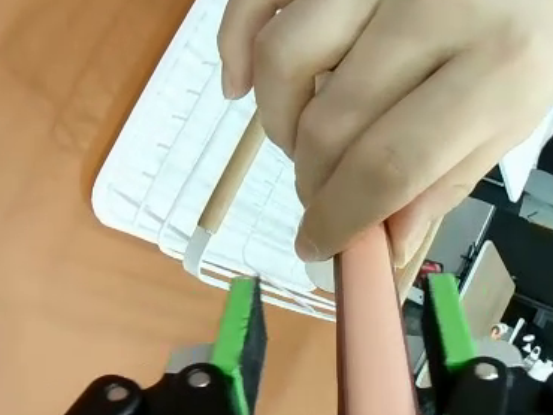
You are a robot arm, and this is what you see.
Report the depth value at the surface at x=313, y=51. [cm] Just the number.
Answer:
16.0
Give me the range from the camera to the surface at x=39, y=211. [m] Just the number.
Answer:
0.391
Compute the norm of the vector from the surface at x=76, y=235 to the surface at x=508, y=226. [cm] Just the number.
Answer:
493.0
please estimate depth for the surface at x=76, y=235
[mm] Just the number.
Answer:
429
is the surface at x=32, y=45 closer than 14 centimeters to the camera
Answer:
nope
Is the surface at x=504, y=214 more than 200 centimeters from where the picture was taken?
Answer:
yep
